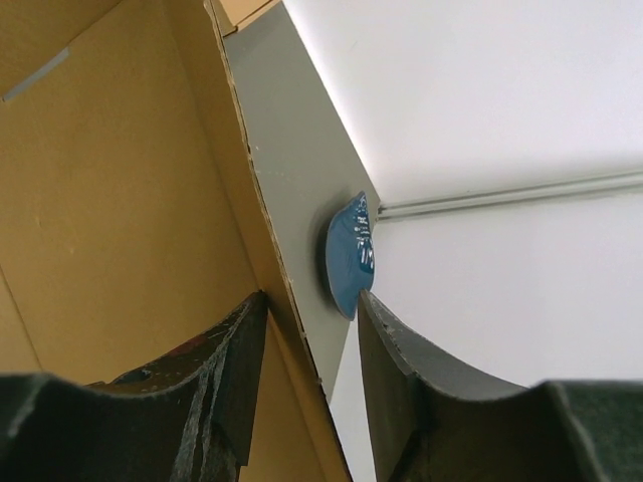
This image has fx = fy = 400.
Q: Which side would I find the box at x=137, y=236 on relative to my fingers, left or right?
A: Left.
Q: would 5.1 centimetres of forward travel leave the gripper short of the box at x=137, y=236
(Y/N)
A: N.
